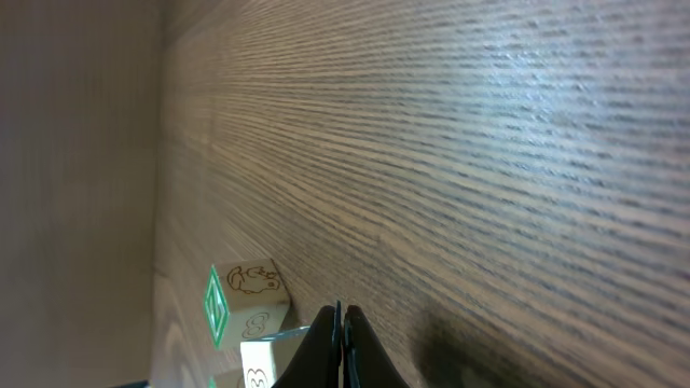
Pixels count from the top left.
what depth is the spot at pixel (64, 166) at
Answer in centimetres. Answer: 42.5
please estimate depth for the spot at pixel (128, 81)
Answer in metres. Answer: 0.443
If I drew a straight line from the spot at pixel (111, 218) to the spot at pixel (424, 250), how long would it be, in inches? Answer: 19.4
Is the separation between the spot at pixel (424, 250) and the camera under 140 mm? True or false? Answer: True
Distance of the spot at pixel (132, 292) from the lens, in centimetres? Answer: 49.6
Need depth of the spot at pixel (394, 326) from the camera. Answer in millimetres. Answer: 111
